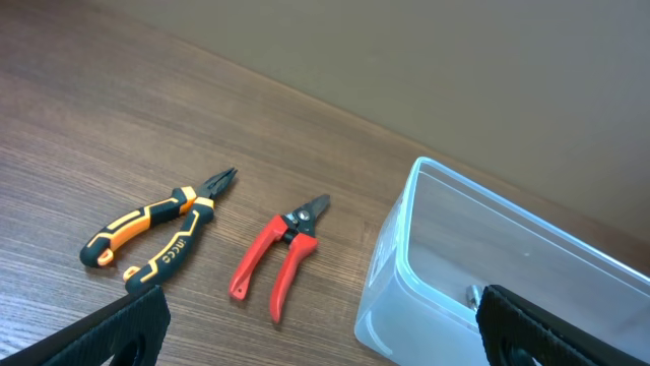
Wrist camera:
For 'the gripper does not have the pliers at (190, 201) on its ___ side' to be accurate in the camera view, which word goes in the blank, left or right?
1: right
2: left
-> 1
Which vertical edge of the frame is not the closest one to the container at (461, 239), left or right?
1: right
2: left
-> 2
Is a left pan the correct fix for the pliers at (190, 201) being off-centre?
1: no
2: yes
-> 2
